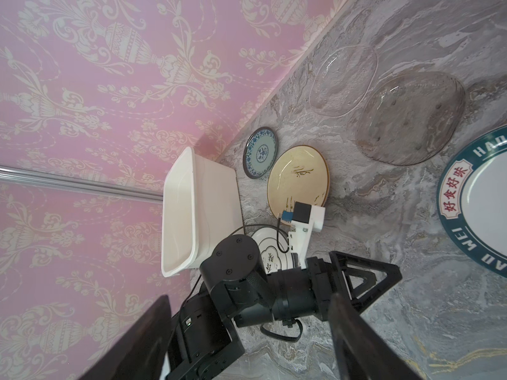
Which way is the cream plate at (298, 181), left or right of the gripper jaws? right
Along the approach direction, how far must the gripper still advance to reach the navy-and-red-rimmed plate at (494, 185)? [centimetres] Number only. 18.6
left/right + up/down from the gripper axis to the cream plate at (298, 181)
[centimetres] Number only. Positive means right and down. 12.2, 13.3
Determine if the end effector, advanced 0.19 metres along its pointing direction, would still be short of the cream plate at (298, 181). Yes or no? Yes.
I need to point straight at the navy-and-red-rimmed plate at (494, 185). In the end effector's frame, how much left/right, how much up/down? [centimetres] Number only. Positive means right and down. 31.8, 3.4
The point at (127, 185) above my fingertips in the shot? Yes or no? Yes.
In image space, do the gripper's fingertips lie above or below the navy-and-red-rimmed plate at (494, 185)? Below.
